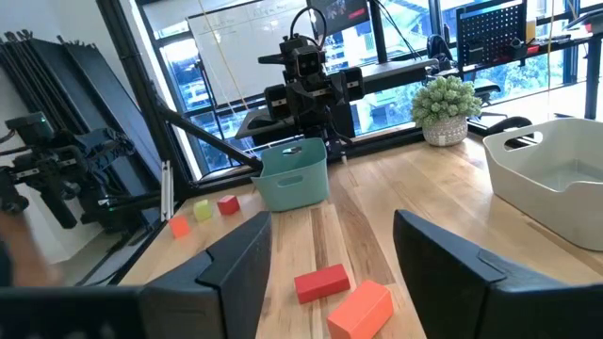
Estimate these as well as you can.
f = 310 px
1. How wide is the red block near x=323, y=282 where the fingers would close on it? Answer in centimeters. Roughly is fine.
3 cm
